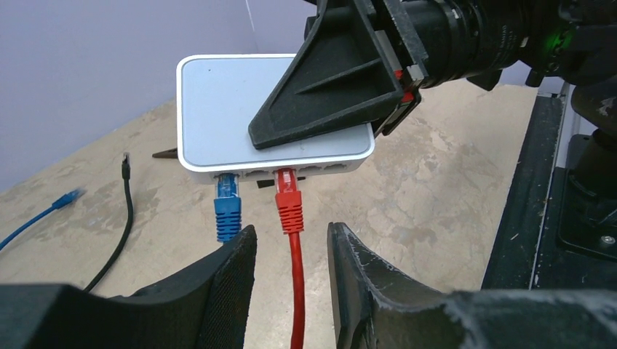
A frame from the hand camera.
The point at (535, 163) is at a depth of 15.6 inches.
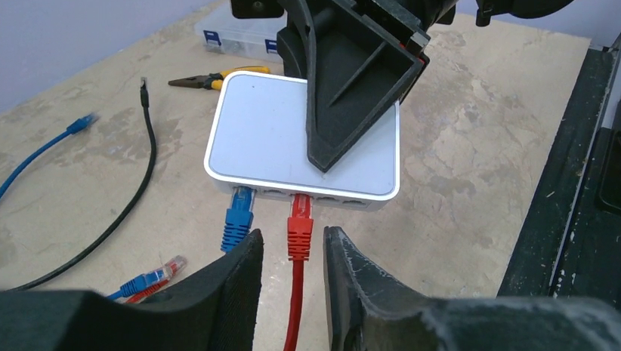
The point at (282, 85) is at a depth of 7.3 inches.
